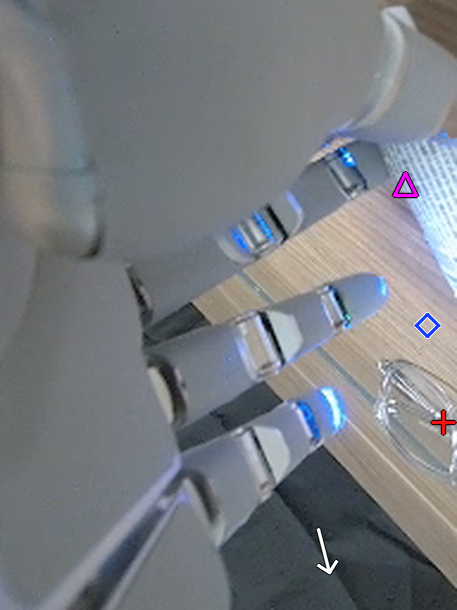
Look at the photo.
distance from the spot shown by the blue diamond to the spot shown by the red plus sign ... 72 millimetres
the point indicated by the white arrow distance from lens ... 689 millimetres
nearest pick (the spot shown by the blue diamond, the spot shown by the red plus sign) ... The spot shown by the blue diamond
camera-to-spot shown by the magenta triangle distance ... 165 millimetres
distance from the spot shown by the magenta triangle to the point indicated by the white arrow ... 619 millimetres
